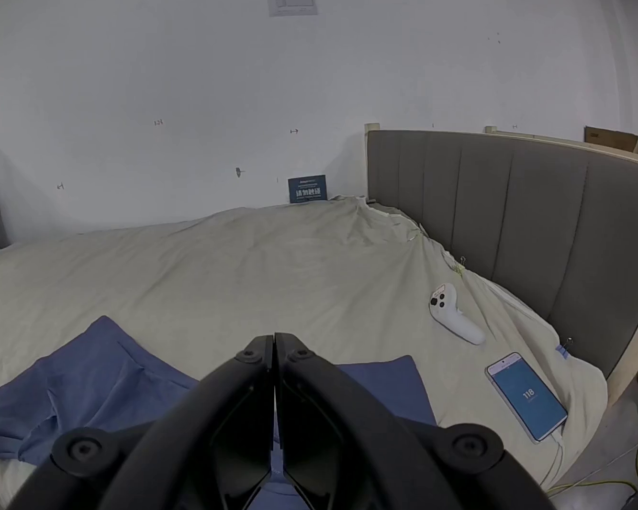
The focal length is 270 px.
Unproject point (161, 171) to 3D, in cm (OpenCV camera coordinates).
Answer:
(-71.8, -36.9, 105.6)

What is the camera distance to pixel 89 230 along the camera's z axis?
1.074 meters

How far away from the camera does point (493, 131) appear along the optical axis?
1.305m

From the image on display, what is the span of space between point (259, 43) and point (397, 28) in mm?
698

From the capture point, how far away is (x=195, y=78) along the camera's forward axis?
36.24 inches

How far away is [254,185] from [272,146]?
0.650ft

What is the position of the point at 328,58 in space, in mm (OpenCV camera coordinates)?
(72, -874, 1011)

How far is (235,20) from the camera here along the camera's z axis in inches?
33.19

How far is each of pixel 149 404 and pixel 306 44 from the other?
1.345 meters

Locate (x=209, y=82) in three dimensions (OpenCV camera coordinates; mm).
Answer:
(-457, -742, 945)

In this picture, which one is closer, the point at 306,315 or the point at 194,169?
the point at 306,315

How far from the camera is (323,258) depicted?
697mm

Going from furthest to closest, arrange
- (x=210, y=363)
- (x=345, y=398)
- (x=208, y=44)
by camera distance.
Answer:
1. (x=208, y=44)
2. (x=210, y=363)
3. (x=345, y=398)

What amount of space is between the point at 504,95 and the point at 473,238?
1.432 metres

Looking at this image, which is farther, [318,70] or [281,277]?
[318,70]

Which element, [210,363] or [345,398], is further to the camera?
[210,363]

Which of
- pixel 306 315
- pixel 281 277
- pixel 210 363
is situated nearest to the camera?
pixel 210 363

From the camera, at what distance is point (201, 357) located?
0.410 m

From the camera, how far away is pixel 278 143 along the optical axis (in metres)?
1.131

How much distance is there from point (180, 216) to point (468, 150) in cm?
118.4

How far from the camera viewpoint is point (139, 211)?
3.623 ft

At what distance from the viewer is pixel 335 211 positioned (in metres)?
1.021

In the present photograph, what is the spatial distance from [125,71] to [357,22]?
1.126 metres
